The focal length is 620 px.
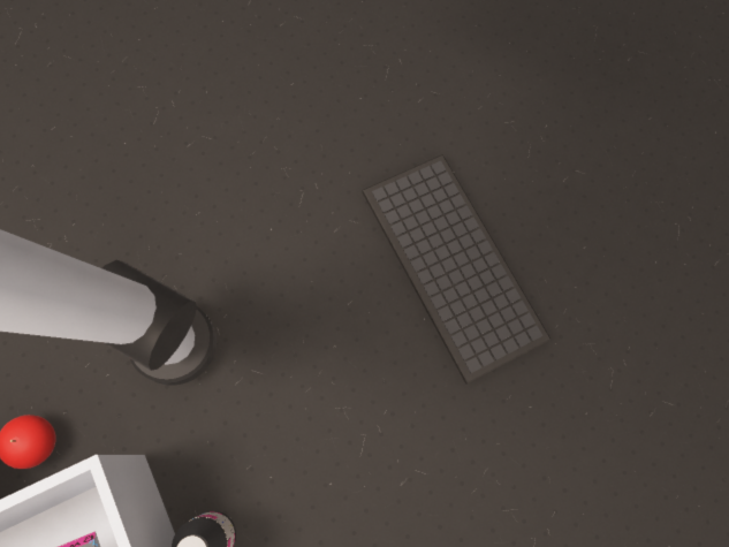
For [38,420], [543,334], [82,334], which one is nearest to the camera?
[82,334]

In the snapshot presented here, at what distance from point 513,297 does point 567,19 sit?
1.579 feet

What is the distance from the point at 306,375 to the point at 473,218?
12.39 inches

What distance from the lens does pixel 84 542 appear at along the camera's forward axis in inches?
25.07

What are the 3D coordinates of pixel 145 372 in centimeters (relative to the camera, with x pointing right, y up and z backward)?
(-26.7, -12.1, -75.6)

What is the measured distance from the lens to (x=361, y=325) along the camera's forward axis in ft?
2.71

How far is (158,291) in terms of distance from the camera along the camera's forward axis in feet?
2.01

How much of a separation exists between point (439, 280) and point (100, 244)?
458 mm

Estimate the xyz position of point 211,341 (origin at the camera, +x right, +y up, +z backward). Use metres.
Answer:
(-0.191, -0.085, -0.774)

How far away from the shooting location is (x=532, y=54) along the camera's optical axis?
3.168 ft

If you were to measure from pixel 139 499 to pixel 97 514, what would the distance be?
0.365 ft

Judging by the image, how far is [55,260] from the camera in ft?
1.35

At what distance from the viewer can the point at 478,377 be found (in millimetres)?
805

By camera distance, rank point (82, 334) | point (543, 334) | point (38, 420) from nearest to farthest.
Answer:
point (82, 334) → point (38, 420) → point (543, 334)

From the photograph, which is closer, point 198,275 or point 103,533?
point 103,533

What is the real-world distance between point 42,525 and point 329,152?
0.60 m

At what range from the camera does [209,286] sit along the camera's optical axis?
827mm

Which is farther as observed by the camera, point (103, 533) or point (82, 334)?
point (103, 533)

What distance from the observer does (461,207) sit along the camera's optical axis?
86.9cm

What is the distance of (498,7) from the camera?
3.235 feet

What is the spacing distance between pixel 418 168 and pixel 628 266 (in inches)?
12.88

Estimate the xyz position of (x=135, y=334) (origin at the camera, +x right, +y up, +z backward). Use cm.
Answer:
(-21.2, -5.7, -57.4)
